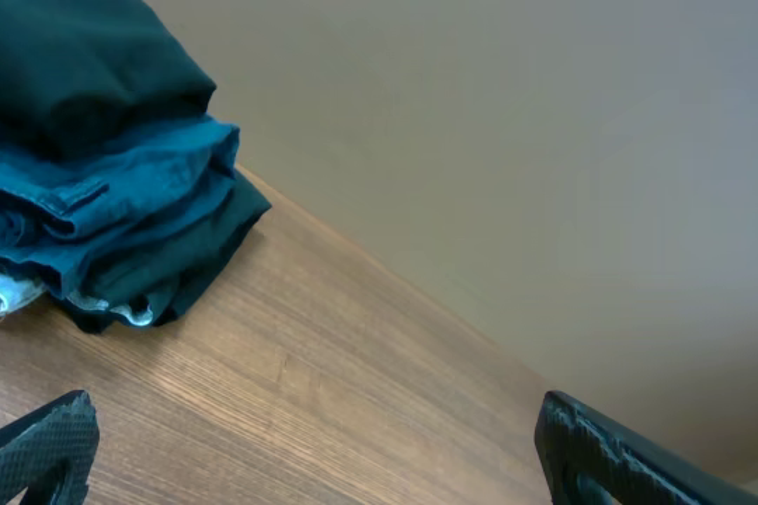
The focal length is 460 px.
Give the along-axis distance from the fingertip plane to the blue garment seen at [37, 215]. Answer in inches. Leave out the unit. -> 5.1
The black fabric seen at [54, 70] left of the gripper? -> yes
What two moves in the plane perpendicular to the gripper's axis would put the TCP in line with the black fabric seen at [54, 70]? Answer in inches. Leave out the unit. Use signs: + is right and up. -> [-5.1, 2.2]
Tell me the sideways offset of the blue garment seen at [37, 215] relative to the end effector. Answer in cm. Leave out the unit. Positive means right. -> -13.4
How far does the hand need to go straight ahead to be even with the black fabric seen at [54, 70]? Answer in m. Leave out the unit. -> 0.164
